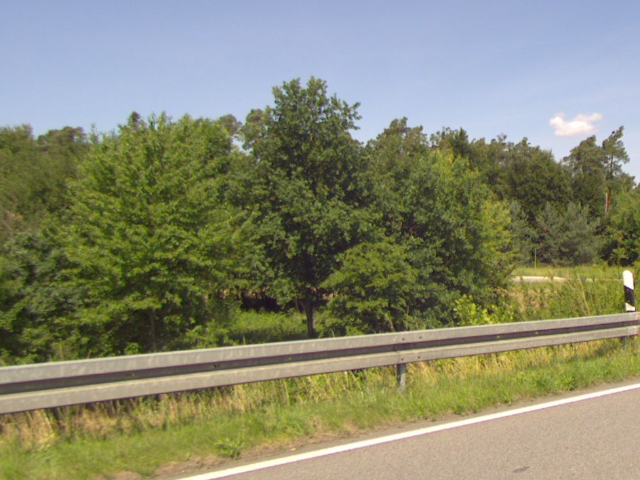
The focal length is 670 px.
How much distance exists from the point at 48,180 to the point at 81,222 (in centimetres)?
1349

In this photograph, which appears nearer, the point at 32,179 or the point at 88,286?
the point at 88,286

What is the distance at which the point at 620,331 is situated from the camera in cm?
850

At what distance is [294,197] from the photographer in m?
25.0

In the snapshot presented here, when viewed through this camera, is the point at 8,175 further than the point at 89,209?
Yes

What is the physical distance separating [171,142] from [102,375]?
390 inches

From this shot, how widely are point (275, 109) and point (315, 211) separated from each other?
5.33 metres

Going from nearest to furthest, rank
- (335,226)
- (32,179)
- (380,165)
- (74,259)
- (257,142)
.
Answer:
1. (74,259)
2. (335,226)
3. (257,142)
4. (380,165)
5. (32,179)

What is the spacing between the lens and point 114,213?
855 inches

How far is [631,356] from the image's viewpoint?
27.7 feet

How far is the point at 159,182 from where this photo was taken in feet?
69.6

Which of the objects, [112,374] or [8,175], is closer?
[112,374]

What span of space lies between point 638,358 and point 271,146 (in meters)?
20.1

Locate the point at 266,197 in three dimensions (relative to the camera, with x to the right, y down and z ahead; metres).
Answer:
(-2.04, -1.62, 27.52)

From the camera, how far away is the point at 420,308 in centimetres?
2814

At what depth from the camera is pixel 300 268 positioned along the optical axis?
2614cm

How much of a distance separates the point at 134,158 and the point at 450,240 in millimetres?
14383

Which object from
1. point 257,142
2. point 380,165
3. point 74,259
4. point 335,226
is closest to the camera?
point 74,259

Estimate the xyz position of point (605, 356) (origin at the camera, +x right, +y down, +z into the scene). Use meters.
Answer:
(3.72, 1.46, 8.32)

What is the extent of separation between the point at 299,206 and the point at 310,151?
263 cm

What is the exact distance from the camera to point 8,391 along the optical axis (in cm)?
2506

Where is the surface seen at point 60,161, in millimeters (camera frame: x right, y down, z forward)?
(-12194, -3592, 34656)

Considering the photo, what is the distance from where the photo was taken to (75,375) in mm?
28213
